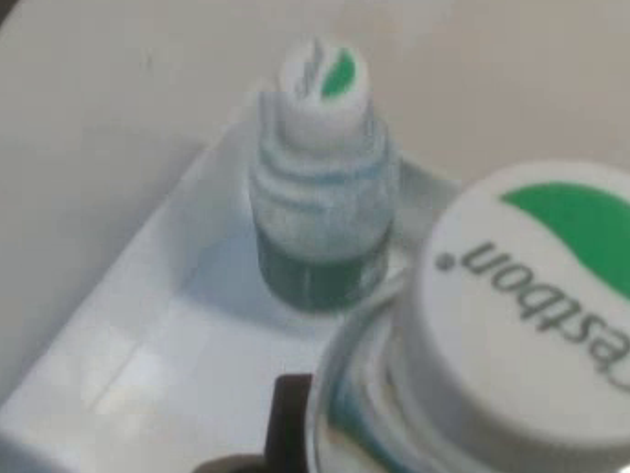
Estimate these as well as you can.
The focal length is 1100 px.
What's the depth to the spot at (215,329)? Around 55.1 cm.
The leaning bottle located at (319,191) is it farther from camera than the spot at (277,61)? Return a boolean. false
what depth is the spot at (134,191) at 59.0 cm from the camera.
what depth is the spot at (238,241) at 57.2 cm.
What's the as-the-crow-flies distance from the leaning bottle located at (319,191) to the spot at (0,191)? It's about 24.1 cm.
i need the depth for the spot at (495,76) Approximately 61.8 cm.
